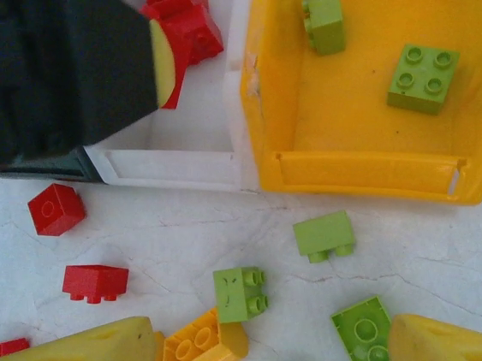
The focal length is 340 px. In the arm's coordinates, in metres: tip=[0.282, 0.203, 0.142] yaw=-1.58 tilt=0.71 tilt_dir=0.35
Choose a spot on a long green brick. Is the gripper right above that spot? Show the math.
Long green brick: pixel (363, 342)
Spot straight below the gripper: (327, 298)
Offset right in the image ~ 0.021 m
Offset up in the image ~ -0.024 m
Image right, in the arm's axes = (cos(yaw), sin(yaw)) = (cos(-1.58), sin(-1.58)) = (-0.009, -1.000)
Image up, in the arm's axes = (-sin(yaw), cos(yaw)) = (1.000, -0.009)
Move = offset right * image right + offset up * image up = 0.021 * (-0.009, -1.000) + (-0.024) * (1.000, -0.009) = (-0.024, -0.021) m
Goal = tip + move = (0.282, 0.203) + (-0.024, -0.021) = (0.258, 0.182) m
Distance to move = sqrt((-0.024)**2 + (-0.021)**2) = 0.032 m
Lined up (within 0.02 m)? 0.032 >= 0.02, so no
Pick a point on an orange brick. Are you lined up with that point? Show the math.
Orange brick: pixel (203, 342)
Spot straight below the gripper: (327, 298)
Offset right in the image ~ -0.078 m
Offset up in the image ~ -0.028 m
Image right, in the arm's axes = (cos(yaw), sin(yaw)) = (cos(-1.58), sin(-1.58)) = (-0.009, -1.000)
Image up, in the arm's axes = (-sin(yaw), cos(yaw)) = (1.000, -0.009)
Move = offset right * image right + offset up * image up = -0.078 * (-0.009, -1.000) + (-0.028) * (1.000, -0.009) = (-0.027, 0.078) m
Goal = tip + move = (0.282, 0.203) + (-0.027, 0.078) = (0.255, 0.281) m
Distance to move = sqrt((-0.027)**2 + 0.078**2) = 0.083 m
Lined up (within 0.02 m)? 0.083 >= 0.02, so no
